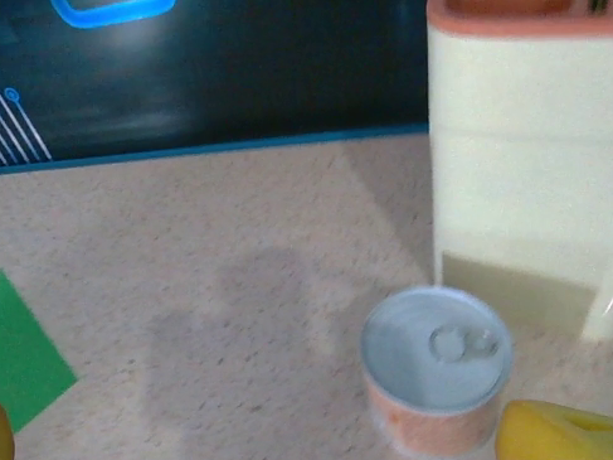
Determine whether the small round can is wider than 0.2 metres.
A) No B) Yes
A
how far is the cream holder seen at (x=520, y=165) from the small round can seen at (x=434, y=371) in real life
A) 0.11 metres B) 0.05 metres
A
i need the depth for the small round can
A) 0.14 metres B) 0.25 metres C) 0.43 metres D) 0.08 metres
B
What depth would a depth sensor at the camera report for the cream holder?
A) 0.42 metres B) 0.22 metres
B
